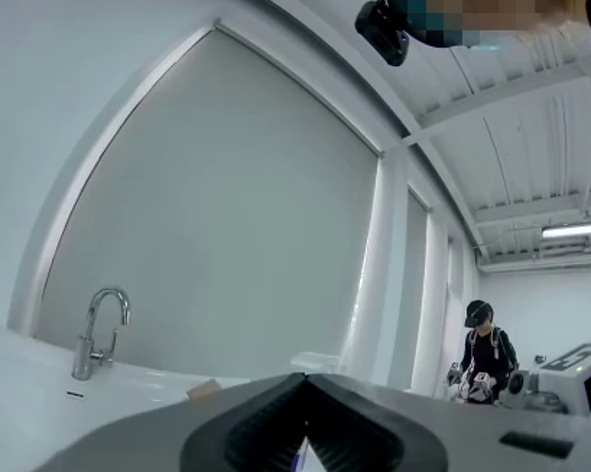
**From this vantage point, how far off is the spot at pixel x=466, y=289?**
2450 mm.

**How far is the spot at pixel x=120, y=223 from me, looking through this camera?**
709 mm.

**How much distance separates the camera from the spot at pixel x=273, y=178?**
1168 mm.

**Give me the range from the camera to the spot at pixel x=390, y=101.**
1599 mm.

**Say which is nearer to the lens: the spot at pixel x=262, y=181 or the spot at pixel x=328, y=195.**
The spot at pixel x=262, y=181.

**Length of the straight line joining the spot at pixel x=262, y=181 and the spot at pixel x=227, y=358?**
871 mm.

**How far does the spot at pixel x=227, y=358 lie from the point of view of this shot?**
834 mm.

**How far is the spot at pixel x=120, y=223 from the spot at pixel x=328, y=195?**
1126 mm.

